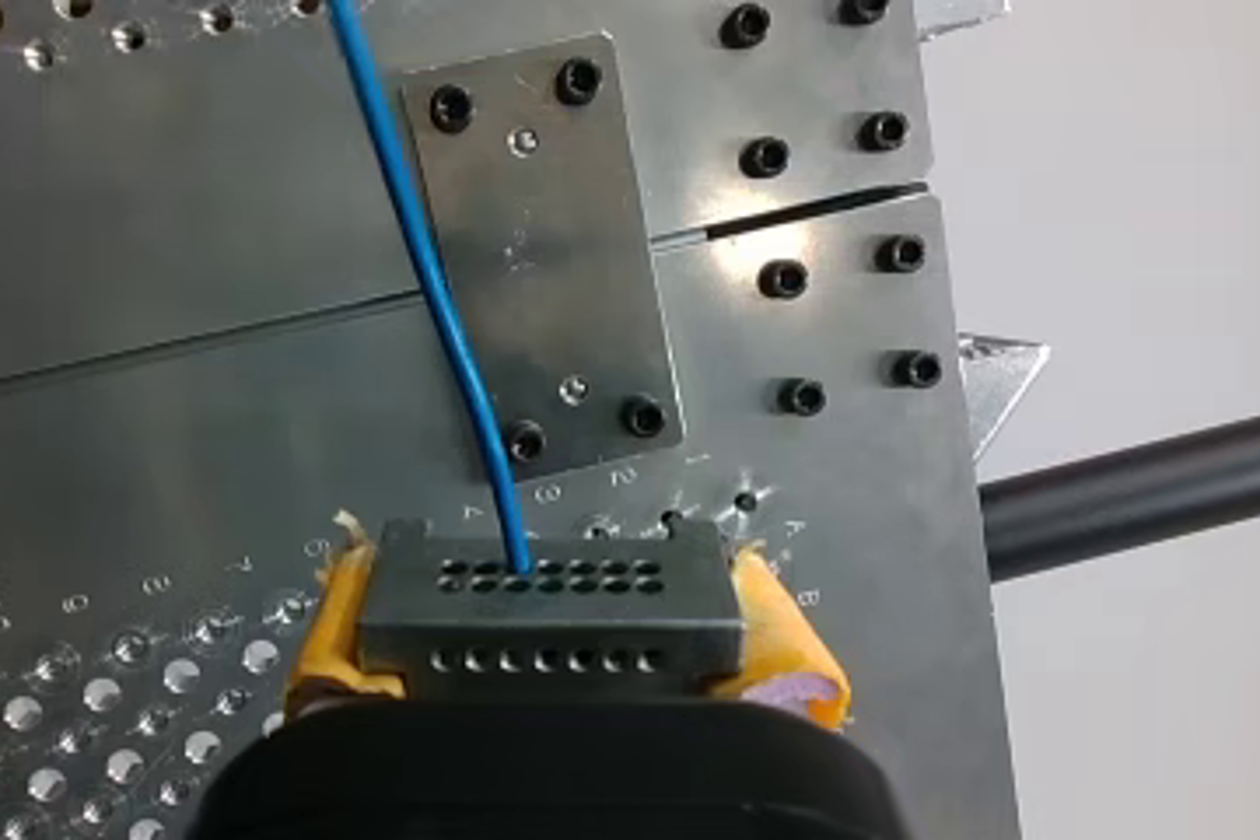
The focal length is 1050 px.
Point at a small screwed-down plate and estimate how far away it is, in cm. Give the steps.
Position in the image: (526, 155)
Edge pixels: (505, 58), (589, 462)
Size in pixels = √((589 − 505)² + (462 − 58)²) = 413 px
Physical size ≈ 9.7 cm
Distance from the camera = focal length × physical size ÷ size in pixels = 1050 × 9.7 ÷ 413 = 24.7 cm
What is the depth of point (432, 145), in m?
0.245
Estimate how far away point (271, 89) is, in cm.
24.3
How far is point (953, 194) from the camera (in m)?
0.302
